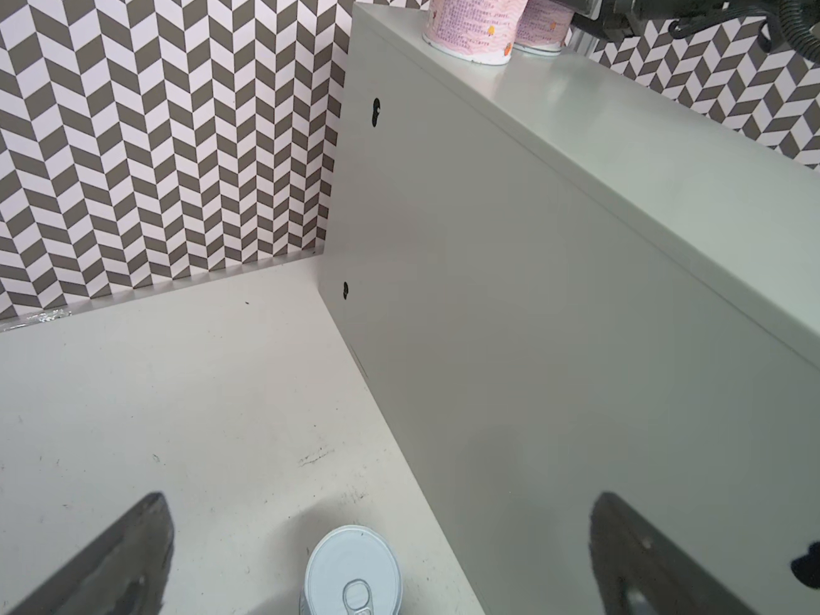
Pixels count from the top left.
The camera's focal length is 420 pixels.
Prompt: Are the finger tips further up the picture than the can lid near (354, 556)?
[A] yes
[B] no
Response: A

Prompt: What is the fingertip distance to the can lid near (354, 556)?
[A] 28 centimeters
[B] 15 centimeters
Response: A

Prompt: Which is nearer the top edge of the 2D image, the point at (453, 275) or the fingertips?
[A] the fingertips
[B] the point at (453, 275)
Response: B

